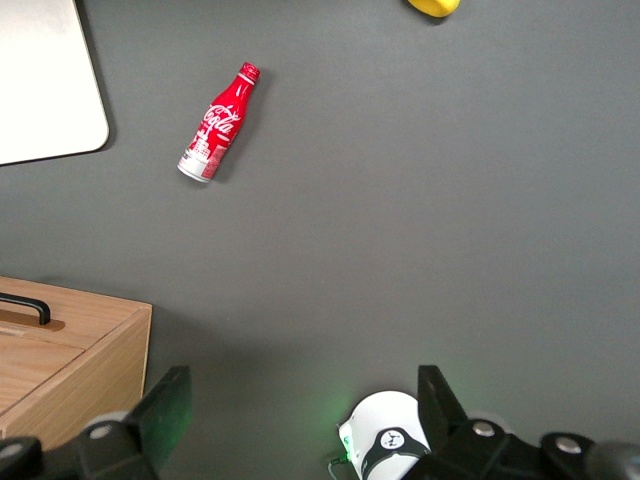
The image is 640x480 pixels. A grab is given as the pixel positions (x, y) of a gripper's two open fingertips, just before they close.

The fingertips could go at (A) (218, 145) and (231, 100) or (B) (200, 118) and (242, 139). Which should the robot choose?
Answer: B

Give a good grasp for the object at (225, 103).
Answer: [[204, 110], [244, 135]]

